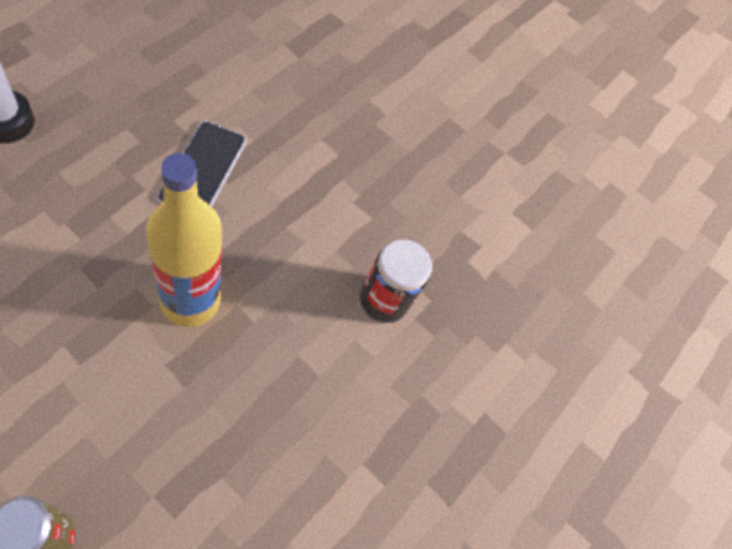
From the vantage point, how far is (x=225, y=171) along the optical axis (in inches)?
35.31

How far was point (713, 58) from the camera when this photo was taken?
46.80 inches

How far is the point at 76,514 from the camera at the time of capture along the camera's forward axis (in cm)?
69.9

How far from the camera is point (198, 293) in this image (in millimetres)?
718

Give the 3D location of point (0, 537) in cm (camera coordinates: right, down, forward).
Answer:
(-31.5, 22.6, 56.0)

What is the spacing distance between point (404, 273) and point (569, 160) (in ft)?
1.360

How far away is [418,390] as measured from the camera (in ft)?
2.738

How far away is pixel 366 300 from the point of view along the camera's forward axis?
0.833 metres

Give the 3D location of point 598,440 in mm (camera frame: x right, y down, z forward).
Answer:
(274, 195, 856)

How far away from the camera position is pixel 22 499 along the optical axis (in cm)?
57.5

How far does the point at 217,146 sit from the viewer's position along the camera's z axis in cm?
91.1

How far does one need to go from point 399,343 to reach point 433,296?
82 millimetres

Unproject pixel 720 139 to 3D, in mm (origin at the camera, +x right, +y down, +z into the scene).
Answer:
(557, -219, 1109)

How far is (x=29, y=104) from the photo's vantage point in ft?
2.796
